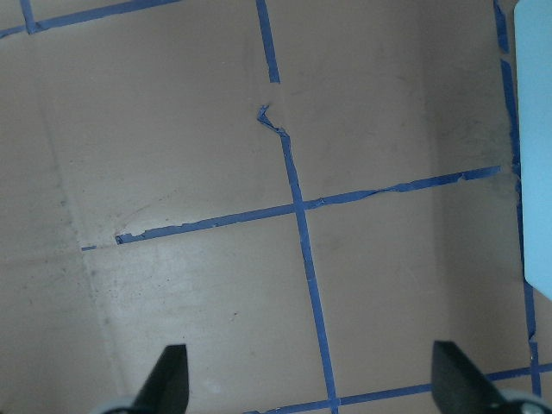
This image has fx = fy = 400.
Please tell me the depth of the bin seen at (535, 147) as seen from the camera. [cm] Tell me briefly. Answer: Roughly 40.0 cm.
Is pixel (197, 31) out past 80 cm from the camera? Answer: nope
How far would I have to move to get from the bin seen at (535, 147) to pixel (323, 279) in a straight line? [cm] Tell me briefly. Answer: Straight line: 25.8 cm.
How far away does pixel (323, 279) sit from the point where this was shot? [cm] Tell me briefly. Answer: About 45.5 cm from the camera.
